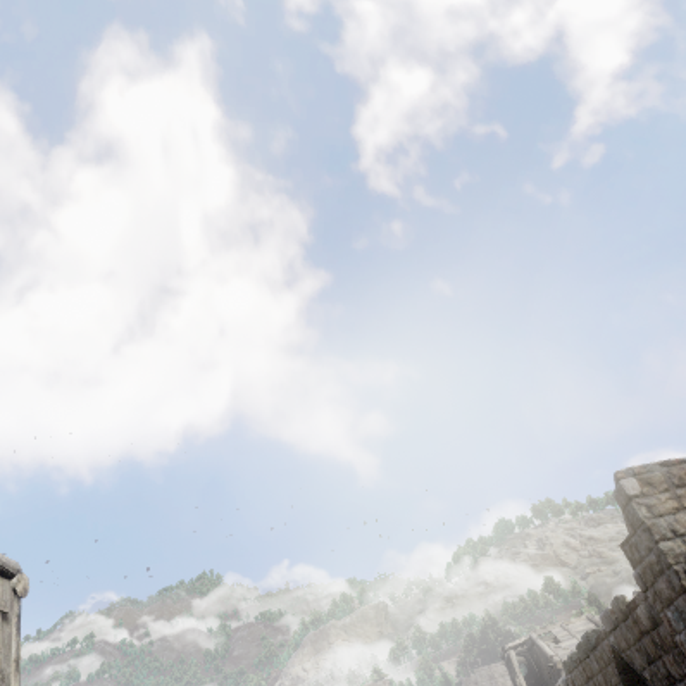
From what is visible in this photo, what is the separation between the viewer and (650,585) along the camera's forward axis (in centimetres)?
923

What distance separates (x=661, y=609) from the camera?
29.9ft

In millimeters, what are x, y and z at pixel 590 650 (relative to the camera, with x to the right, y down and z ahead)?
(5895, 7519, 13452)

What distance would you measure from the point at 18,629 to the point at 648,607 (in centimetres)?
1128

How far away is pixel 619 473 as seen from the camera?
9.46 meters

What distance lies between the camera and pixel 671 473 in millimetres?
9355

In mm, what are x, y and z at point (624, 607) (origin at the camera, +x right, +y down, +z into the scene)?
(5500, 5304, 11129)

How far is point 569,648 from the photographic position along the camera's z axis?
39.5m

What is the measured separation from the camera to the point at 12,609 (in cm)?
907

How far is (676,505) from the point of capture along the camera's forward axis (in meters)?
9.02

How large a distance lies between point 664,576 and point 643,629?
272cm

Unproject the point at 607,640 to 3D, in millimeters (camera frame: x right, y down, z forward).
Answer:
(5806, 6691, 12431)

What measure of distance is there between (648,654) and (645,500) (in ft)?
12.8

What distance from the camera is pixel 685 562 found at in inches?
334

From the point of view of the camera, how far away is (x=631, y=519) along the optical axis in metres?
9.29
